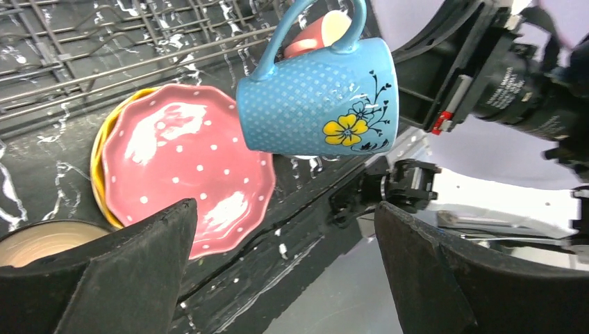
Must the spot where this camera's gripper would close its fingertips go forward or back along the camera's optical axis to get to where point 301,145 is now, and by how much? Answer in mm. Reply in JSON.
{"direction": "forward", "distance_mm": 59}

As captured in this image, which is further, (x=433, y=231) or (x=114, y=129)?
(x=114, y=129)

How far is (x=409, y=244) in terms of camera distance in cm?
10.6

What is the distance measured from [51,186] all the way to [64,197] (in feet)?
0.053

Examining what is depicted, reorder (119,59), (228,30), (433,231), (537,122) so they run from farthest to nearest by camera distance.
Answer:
(228,30), (119,59), (537,122), (433,231)

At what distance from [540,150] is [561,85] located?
49.8 centimetres

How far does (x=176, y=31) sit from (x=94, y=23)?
9.2 centimetres

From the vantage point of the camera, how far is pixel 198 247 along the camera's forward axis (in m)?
0.334

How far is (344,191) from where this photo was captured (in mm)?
575

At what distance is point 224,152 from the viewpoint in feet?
1.224

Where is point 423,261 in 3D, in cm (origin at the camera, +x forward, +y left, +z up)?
(9.6, -4.3, -2.9)

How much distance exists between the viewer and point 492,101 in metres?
0.239

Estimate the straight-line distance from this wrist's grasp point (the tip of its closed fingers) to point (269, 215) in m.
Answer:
0.329

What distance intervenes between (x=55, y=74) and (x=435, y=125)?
371 mm

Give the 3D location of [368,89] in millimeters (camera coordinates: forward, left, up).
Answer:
(184, -49, 49)

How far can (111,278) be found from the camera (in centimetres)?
7.9

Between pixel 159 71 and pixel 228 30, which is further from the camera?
pixel 228 30

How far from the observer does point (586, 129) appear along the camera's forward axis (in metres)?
0.246

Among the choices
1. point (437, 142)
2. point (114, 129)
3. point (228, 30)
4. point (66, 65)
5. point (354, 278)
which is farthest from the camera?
point (437, 142)

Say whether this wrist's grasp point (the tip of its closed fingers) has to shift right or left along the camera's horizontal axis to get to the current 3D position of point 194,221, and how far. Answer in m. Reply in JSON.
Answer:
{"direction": "left", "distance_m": 0.044}

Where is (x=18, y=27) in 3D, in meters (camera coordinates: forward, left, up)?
(0.294, 0.268, 0.141)

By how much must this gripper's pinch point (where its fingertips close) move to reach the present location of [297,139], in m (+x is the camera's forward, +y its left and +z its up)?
(0.056, -0.008, 0.038)

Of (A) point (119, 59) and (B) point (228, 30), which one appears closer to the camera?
(A) point (119, 59)

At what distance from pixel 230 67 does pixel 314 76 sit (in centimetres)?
28.8

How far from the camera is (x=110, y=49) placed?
345mm

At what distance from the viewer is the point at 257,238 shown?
0.457 m

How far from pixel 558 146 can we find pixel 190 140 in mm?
369
